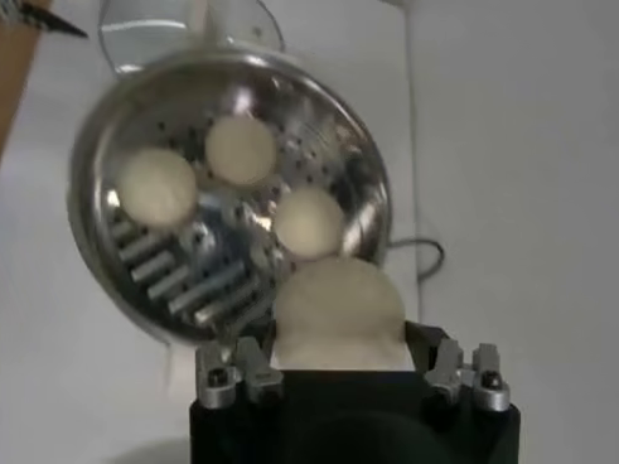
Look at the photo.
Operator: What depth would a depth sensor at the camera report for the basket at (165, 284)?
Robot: 40 centimeters
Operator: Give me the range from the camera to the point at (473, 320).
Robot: 55 centimeters
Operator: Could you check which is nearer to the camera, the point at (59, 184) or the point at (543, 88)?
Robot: The point at (543, 88)
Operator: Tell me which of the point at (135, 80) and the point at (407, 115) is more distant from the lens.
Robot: The point at (407, 115)
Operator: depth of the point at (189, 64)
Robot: 42 centimeters
